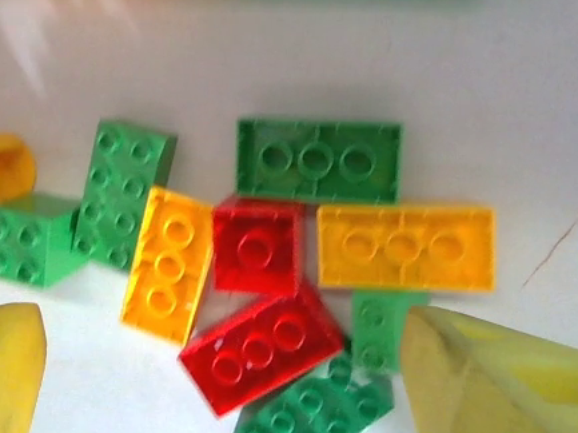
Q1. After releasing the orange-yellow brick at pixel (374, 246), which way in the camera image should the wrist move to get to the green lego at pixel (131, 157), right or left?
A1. left

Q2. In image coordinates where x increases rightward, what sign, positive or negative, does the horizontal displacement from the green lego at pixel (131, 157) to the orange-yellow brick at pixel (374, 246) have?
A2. positive

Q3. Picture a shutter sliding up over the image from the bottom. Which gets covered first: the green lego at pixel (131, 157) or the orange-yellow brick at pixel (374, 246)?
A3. the orange-yellow brick

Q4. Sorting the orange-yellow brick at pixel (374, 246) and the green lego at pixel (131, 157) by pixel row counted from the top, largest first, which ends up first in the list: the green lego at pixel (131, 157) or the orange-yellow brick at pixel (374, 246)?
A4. the orange-yellow brick

